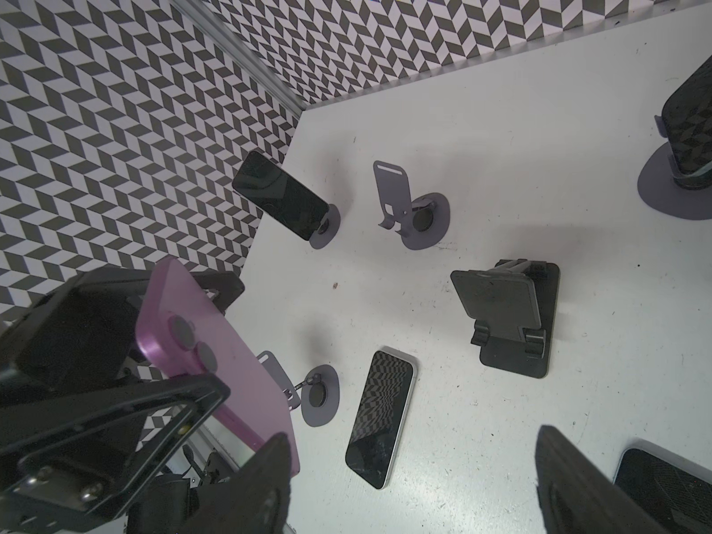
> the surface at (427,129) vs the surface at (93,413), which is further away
the surface at (427,129)
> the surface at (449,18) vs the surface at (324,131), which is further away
the surface at (324,131)
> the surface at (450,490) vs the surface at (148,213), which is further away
the surface at (148,213)
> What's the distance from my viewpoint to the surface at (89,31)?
about 23.3 inches
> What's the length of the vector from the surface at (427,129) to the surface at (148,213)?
about 22.8 inches
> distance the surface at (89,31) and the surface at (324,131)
about 15.4 inches
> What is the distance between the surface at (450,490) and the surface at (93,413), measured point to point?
about 12.2 inches
